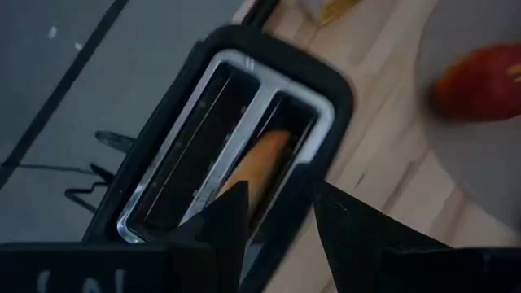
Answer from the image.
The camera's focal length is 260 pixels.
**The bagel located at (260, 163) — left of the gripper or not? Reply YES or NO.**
YES.

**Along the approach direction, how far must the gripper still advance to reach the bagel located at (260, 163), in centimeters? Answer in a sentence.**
Looking down the gripper's axis, the fingertips are behind the bagel located at (260, 163) by 5.4 centimeters.

